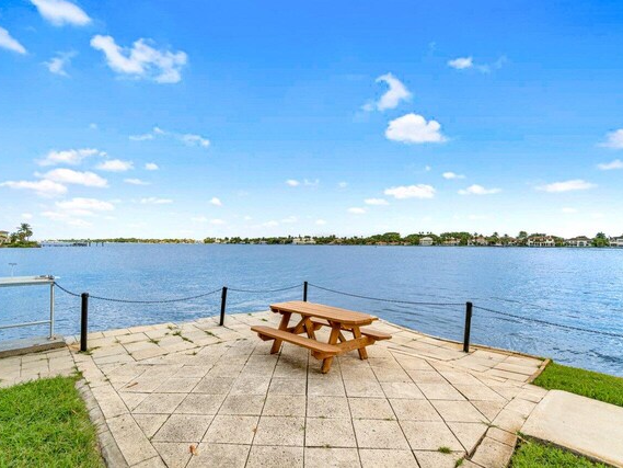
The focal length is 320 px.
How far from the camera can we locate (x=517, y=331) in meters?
18.0

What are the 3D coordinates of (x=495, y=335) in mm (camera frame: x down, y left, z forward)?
(5394, -9615, 17194)

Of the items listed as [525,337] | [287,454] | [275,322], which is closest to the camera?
[287,454]

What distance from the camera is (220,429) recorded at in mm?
3563

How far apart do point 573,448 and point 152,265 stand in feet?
203

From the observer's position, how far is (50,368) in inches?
209

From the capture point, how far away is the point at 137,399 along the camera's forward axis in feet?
13.8

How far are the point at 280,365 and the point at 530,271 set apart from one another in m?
58.1

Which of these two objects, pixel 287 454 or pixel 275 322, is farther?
pixel 275 322

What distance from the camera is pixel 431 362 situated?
5.99 m

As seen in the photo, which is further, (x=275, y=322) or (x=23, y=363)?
(x=275, y=322)

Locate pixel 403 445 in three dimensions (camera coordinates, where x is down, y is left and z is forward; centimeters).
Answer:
(222, -95, 338)

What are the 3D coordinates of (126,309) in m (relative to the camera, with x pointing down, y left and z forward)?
(5.05, 12.27, 20.70)

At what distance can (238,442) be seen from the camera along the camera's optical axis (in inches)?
132

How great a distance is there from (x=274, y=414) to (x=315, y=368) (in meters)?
1.61

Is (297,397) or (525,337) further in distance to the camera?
(525,337)

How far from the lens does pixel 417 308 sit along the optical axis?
2383 cm

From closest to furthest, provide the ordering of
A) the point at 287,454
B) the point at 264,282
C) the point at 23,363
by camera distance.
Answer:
1. the point at 287,454
2. the point at 23,363
3. the point at 264,282

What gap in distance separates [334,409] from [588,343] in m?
17.9

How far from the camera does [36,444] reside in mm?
3145

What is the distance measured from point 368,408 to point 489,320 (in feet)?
65.2

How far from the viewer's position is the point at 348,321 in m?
5.15

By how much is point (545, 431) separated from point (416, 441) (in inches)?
57.2
